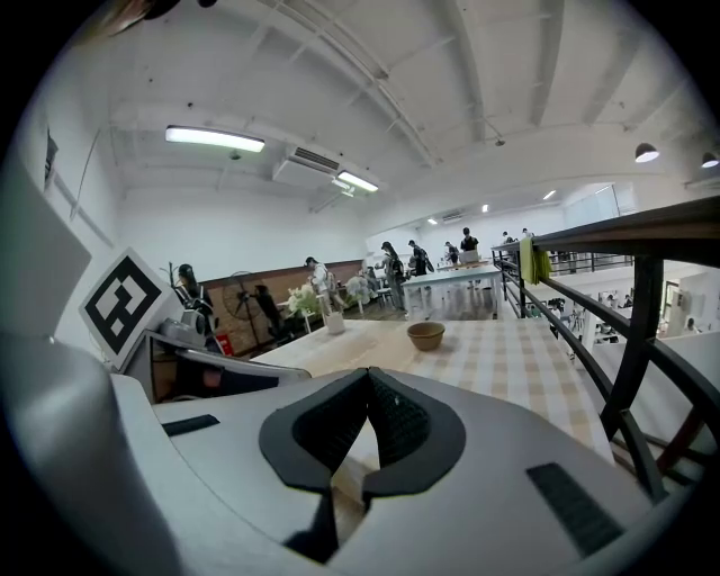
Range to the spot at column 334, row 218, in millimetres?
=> Approximately 4176 mm
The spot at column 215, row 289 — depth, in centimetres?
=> Approximately 212.3 cm
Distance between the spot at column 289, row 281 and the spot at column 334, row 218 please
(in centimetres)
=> Approximately 205.9 cm
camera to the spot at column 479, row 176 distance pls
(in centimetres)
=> Approximately 289.9 cm
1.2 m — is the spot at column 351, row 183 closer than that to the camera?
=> No
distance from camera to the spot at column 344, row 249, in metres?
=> Approximately 4.386 m
